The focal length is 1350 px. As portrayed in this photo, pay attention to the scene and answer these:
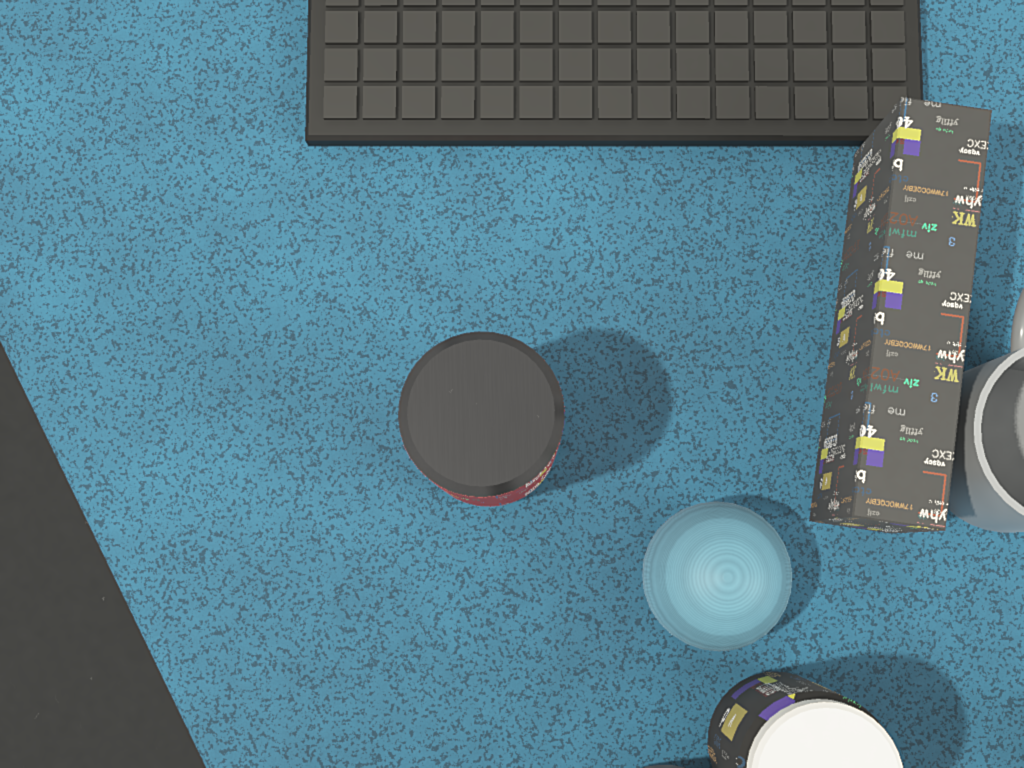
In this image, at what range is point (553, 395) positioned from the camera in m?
0.532

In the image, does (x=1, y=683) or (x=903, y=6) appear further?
(x=1, y=683)

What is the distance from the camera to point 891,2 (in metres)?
0.660

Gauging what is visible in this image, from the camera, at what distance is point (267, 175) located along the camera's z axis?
0.669 metres

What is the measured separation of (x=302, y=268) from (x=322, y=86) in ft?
0.292

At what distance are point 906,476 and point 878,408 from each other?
3.0 cm

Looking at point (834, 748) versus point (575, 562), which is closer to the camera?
point (834, 748)

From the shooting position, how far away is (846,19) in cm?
65.9

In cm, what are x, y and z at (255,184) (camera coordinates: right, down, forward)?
(-12.7, -9.9, 66.9)

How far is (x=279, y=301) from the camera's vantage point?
661 mm

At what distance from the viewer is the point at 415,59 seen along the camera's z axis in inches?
25.92

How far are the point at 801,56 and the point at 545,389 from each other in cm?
24.0

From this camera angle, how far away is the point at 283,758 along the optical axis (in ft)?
2.083

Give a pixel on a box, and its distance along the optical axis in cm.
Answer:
(902,320), 57.1 cm

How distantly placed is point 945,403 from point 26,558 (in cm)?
123.2

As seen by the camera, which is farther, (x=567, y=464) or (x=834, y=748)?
(x=567, y=464)

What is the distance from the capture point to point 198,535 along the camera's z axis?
2.126ft

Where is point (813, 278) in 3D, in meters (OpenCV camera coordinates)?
(0.147, -0.051, 0.661)
